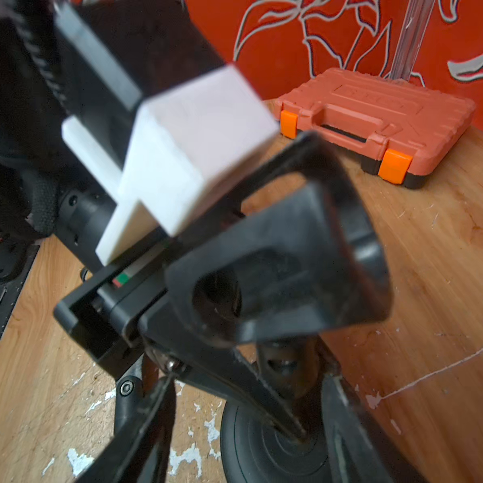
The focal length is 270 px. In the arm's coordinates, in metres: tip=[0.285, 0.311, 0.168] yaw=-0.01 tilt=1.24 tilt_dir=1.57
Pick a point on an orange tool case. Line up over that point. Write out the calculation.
Orange tool case: pixel (397, 121)
Where the gripper would land: (254, 417)
Offset right in the picture ≈ 0.211 m
Offset up in the picture ≈ 0.362 m
Picture right, in the arm's axes = (cos(yaw), sin(yaw)) = (cos(-0.01), sin(-0.01)) = (1.000, -0.010)
Picture up, in the arm's axes = (-sin(yaw), cos(yaw)) = (0.010, 1.000)
Move = offset right · picture right + offset up · picture up = 0.211 · (1.000, -0.010) + 0.362 · (0.010, 1.000) = (0.215, 0.360) m
Target = tip + move = (0.285, 0.311) + (0.215, 0.360) = (0.500, 0.671) m
Distance to move = √(0.215² + 0.360²) = 0.419 m
Lined up before moving (within 0.02 m)? 0.419 ≥ 0.02, so no
